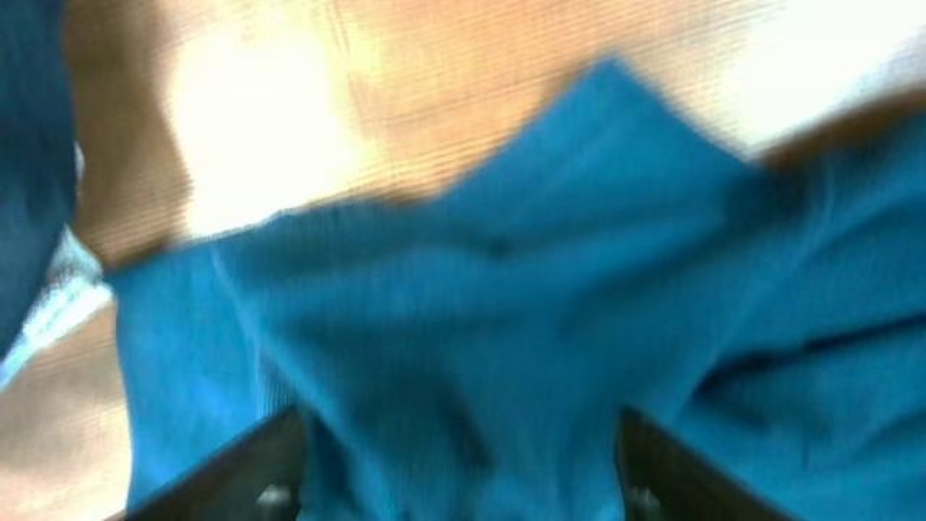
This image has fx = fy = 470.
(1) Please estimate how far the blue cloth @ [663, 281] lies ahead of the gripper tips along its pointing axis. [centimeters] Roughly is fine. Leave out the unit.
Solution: 10
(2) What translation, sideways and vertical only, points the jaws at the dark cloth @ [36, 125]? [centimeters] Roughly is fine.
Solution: 12 left, then 5 up
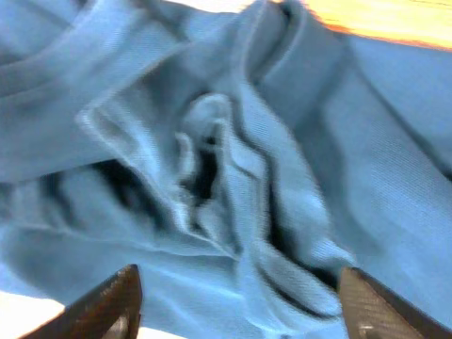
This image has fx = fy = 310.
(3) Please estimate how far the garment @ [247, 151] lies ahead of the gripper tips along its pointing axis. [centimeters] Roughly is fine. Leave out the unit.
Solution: 7
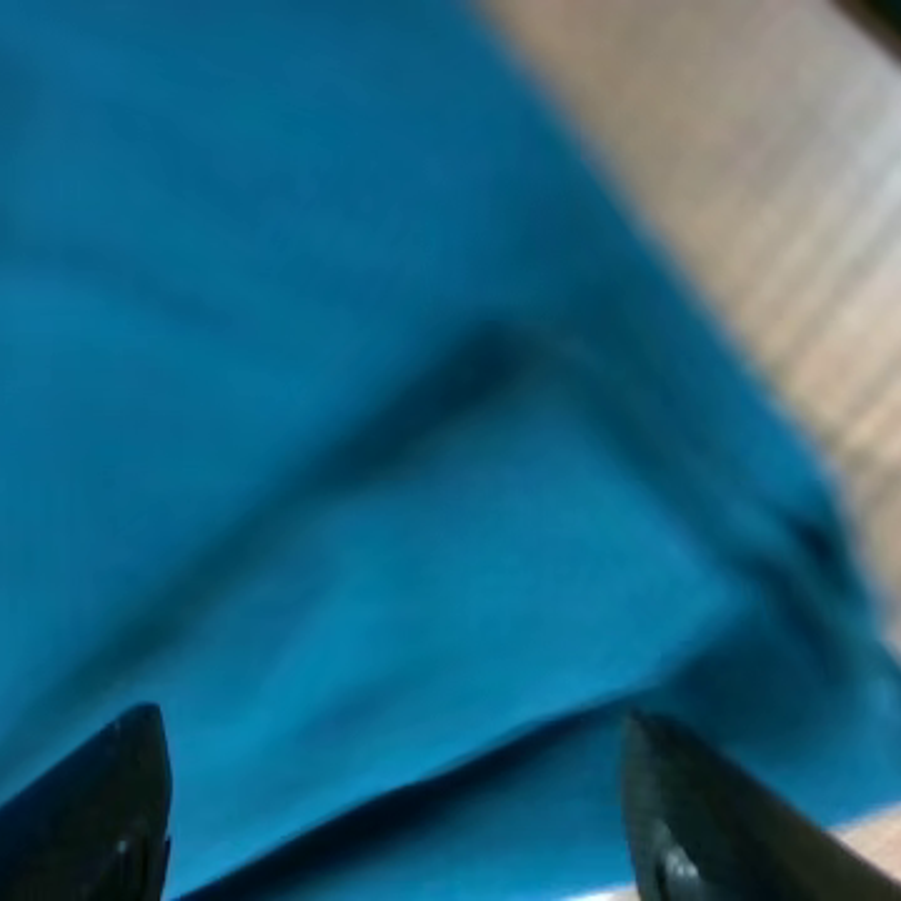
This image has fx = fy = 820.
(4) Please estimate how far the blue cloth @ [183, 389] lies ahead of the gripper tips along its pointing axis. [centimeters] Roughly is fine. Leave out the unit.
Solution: 8
